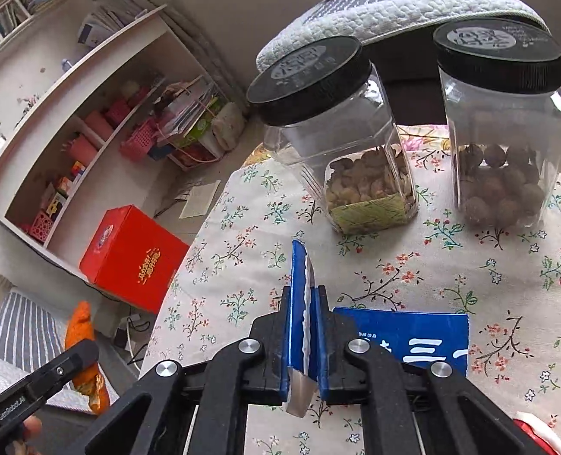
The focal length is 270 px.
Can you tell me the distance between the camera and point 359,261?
24.0cm

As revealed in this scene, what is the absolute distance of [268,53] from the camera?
0.465 metres

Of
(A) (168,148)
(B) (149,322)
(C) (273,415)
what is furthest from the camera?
(A) (168,148)

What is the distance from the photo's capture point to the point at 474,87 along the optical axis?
10.3 centimetres

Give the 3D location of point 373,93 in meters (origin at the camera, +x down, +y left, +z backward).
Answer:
(-0.087, -0.058, -0.149)

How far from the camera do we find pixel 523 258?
14.8cm

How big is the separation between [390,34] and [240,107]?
0.984 metres

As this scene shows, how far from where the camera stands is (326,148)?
17.5cm

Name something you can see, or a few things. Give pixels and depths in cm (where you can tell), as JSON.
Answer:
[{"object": "red wrapper", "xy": [539, 435]}, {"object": "blue biscuit box", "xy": [300, 293], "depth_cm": 9.0}]

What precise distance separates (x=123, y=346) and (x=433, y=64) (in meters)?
1.176

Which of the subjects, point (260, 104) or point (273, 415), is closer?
point (260, 104)

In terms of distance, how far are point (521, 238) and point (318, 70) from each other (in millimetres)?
210

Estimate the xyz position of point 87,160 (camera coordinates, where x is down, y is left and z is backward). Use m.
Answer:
(-0.275, 0.802, -0.861)

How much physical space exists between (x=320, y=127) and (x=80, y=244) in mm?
1198

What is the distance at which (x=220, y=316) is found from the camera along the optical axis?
11.80 inches

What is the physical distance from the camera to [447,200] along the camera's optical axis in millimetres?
219

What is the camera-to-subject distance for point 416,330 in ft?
0.483

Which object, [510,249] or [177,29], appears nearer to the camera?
[510,249]
